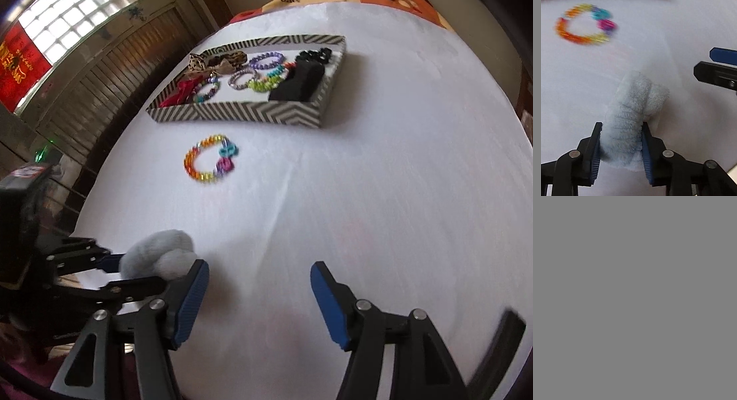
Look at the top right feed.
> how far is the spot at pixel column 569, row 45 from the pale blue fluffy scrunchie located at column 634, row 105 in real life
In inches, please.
4.5 inches
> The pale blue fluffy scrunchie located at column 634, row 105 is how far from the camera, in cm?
10.0 centimetres
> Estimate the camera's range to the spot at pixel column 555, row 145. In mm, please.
127 millimetres
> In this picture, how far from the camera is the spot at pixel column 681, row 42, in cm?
20.4 centimetres
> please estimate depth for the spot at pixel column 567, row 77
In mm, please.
144 millimetres
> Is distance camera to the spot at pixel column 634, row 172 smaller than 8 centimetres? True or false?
false
